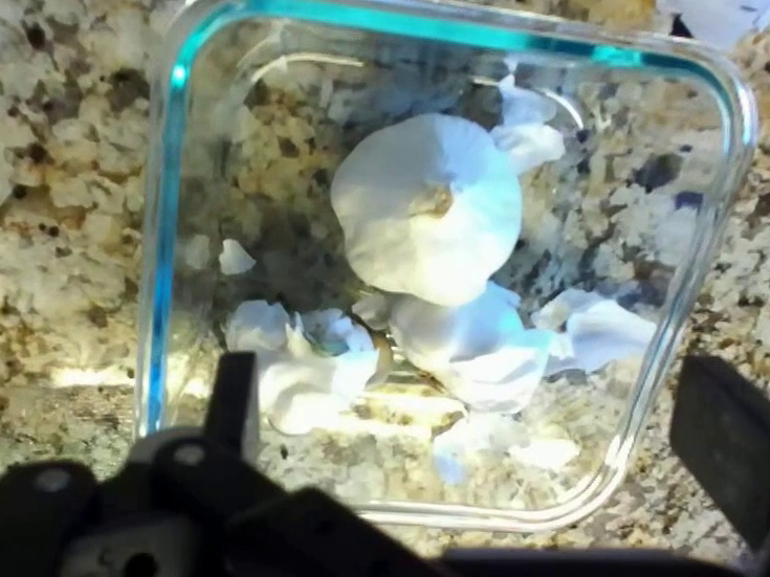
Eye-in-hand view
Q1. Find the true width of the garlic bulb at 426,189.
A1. roughly 0.058 m

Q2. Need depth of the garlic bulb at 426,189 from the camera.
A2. roughly 0.226 m

